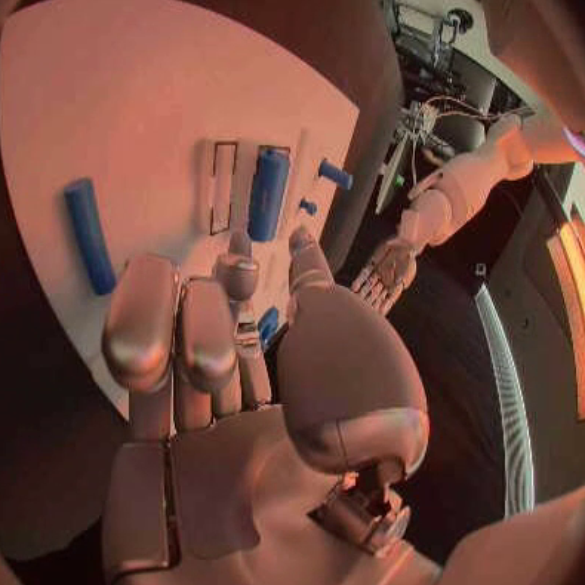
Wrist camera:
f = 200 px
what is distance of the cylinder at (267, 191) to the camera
About 14.8 cm.

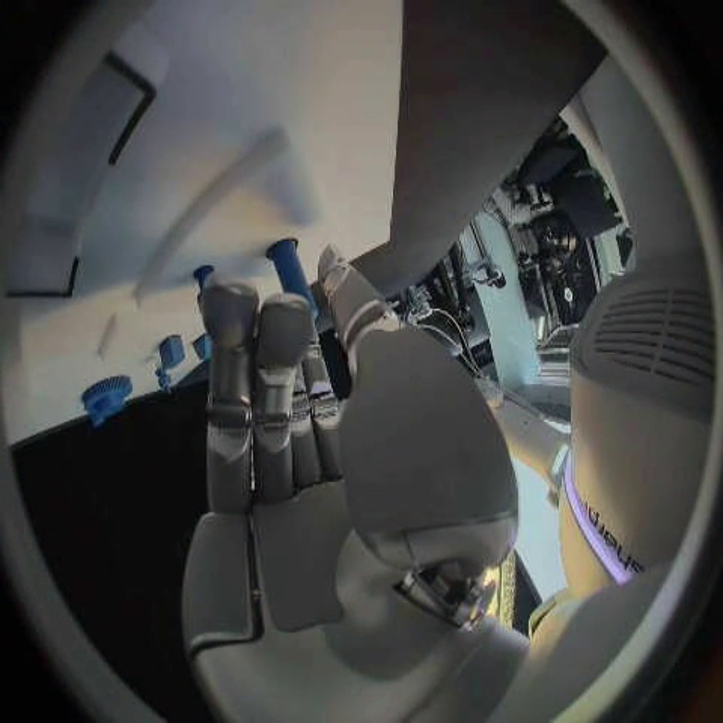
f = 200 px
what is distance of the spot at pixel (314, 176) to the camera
About 8.4 cm.

